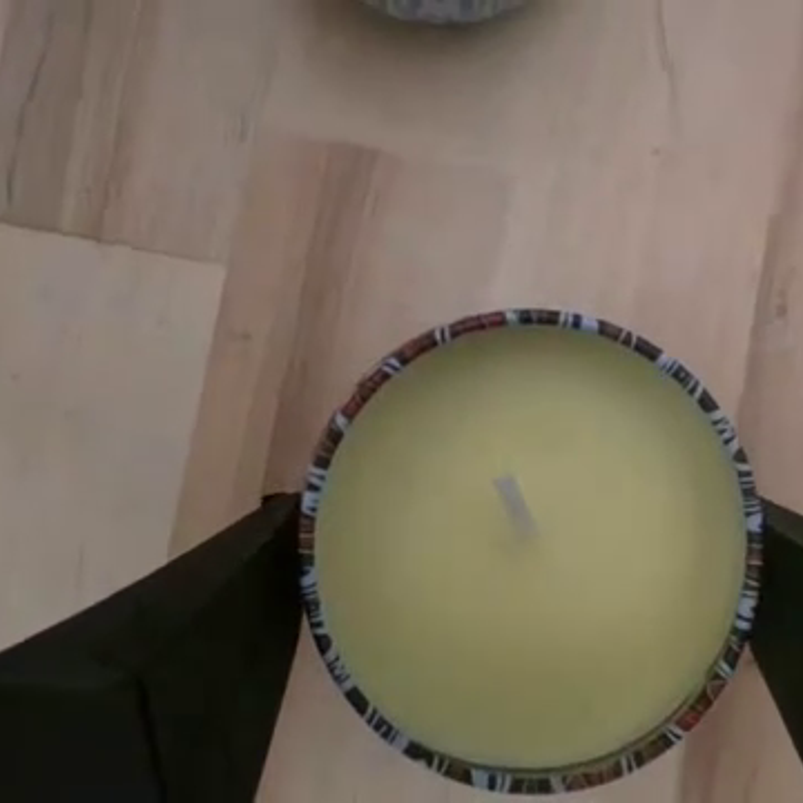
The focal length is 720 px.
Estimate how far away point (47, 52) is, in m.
0.126
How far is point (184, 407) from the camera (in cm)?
12.4
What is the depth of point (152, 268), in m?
0.125
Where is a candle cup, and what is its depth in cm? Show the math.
Location: (366, 605)
Edge pixels: (300, 552), (759, 552)
Apparent span = 759 - 300 = 459 px
True span ≈ 5.8 cm
Depth = focal length · true span / apparent span = 720 · 5.8 / 459 = 9.1 cm
